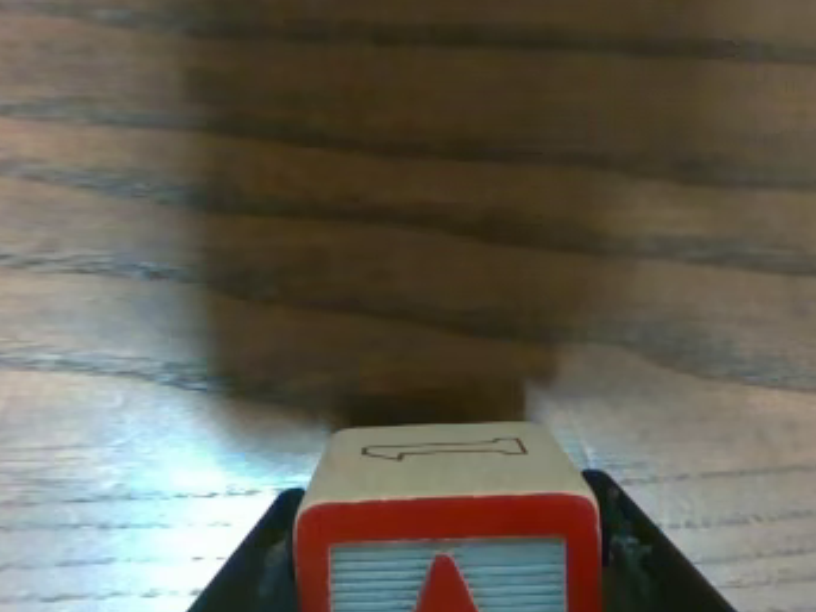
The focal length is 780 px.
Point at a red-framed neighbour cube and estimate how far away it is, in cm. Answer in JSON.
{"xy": [448, 513], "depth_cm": 7.5}
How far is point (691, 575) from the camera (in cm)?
6.9
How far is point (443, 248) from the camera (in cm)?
10.9
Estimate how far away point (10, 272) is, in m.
0.11
